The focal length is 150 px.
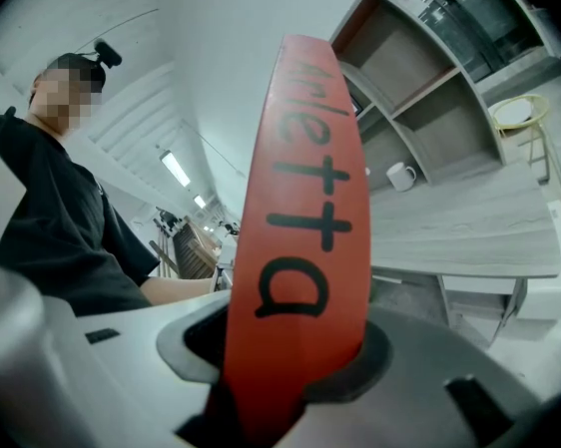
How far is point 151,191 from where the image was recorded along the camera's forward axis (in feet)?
7.293

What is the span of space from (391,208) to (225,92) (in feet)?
4.224

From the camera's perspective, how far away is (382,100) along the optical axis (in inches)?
13.64

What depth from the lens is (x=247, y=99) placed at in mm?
803

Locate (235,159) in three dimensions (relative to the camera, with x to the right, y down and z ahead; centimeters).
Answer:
(-55.3, -79.5, 170.1)

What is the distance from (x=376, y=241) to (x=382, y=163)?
38.8 centimetres

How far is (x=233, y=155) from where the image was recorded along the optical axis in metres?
1.657

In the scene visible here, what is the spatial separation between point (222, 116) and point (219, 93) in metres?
0.254

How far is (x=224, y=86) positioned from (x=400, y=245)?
1362mm

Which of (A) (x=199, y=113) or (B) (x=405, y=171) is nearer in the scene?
(B) (x=405, y=171)

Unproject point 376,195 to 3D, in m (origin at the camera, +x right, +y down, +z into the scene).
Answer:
(0.486, -0.142, 0.685)

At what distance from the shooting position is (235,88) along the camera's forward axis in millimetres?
769

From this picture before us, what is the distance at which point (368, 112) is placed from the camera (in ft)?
1.272

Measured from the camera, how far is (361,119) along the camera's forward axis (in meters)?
0.425

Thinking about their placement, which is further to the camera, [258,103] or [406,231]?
[258,103]

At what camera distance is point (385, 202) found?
584 mm

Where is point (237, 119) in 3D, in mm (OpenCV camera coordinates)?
(-349, -858, 1046)

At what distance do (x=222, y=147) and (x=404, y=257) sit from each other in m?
2.013

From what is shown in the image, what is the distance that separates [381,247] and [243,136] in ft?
4.346

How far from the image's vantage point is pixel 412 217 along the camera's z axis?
0.401 meters

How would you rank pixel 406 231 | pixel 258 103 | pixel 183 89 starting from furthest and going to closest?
pixel 183 89 → pixel 258 103 → pixel 406 231

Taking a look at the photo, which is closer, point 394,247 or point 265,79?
point 394,247

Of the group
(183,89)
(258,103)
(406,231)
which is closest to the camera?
(406,231)
